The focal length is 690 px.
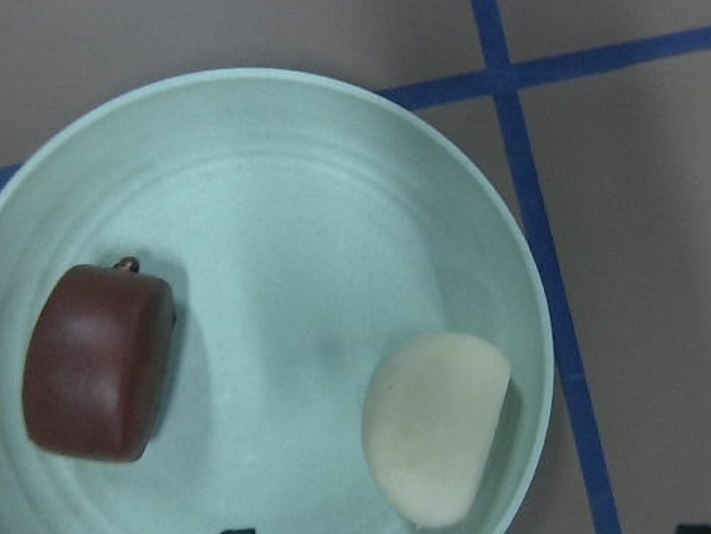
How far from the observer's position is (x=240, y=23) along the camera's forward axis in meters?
0.262

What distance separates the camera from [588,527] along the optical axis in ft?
0.831

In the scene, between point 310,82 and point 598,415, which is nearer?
point 310,82

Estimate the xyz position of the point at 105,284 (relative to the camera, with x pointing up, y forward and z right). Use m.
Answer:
(-0.006, 0.224, -0.079)

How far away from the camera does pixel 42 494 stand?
0.239m

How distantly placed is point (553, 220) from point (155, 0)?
16.8 cm

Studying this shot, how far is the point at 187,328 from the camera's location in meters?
0.252

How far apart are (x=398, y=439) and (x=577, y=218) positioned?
0.112 meters

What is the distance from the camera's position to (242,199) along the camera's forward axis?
0.255 meters

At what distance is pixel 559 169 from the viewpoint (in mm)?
262

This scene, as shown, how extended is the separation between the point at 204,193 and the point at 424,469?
124mm

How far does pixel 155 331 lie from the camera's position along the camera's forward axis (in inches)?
8.95

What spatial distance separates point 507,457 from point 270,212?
0.400 ft

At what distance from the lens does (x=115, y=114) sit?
0.762 feet

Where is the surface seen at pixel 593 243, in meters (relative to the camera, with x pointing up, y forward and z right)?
(0.009, 0.260, 0.092)

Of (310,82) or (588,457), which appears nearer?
(310,82)

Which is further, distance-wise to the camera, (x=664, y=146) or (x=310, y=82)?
(x=664, y=146)

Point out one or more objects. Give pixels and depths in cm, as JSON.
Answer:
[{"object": "white bun", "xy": [437, 425], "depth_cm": 21.5}, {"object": "plate", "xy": [300, 220], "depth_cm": 25.5}]
